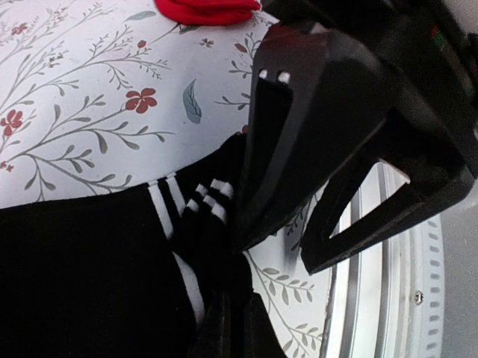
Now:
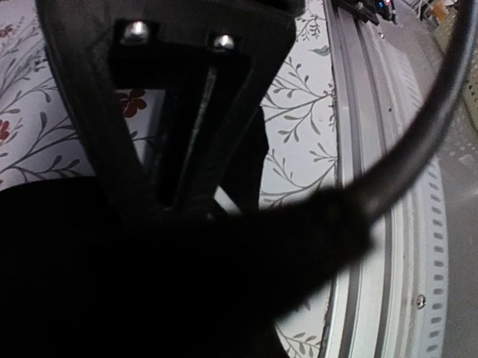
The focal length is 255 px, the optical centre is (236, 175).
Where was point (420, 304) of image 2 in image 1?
[418, 300]
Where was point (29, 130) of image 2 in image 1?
[42, 120]
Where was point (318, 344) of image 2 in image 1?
[320, 336]
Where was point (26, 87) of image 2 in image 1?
[40, 81]
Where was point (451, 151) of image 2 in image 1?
hidden
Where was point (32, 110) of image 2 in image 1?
[46, 102]
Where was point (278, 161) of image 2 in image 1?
hidden
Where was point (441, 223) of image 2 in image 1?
[436, 224]
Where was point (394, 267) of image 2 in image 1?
[391, 263]
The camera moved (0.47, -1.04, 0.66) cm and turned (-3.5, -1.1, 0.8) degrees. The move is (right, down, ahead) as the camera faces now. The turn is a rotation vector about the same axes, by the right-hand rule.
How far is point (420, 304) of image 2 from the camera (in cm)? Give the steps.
In image 1: (418, 300)
Lens distortion: too large to triangulate
Depth by eye: about 12.3 cm
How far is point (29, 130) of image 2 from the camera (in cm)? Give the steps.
In image 1: (42, 120)
Lens distortion: too large to triangulate
Depth by eye: about 9.4 cm
